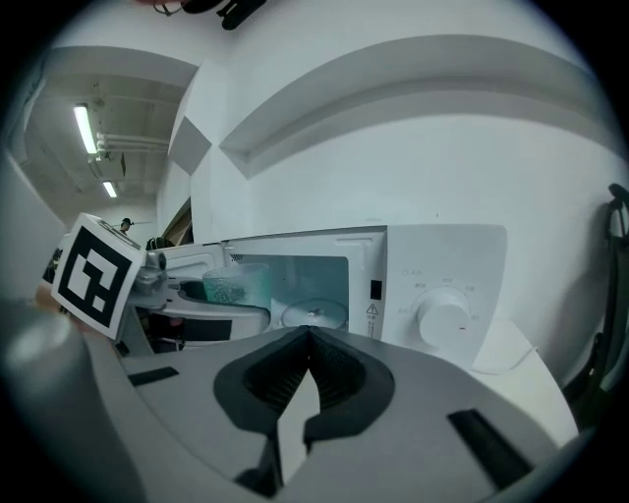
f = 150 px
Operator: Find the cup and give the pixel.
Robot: (236, 286)
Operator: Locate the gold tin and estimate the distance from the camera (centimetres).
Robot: Not visible.
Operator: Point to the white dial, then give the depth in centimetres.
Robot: (445, 315), 8.5 cm
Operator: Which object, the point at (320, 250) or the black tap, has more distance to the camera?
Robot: Not in frame.
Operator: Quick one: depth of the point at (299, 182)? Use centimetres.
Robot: 50.7 cm.
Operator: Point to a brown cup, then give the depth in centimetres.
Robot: Not in view.
